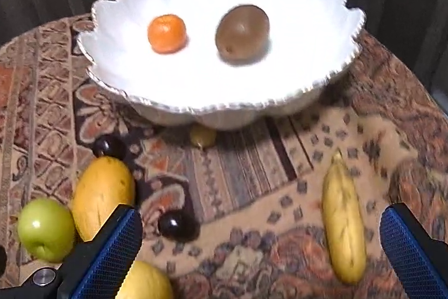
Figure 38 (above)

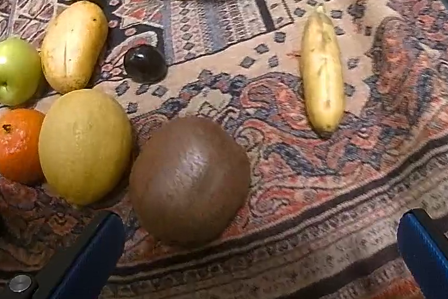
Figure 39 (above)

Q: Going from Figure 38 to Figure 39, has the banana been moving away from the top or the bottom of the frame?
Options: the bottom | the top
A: the bottom
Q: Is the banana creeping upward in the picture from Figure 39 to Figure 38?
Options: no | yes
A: no
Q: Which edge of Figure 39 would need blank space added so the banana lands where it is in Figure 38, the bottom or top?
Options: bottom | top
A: top
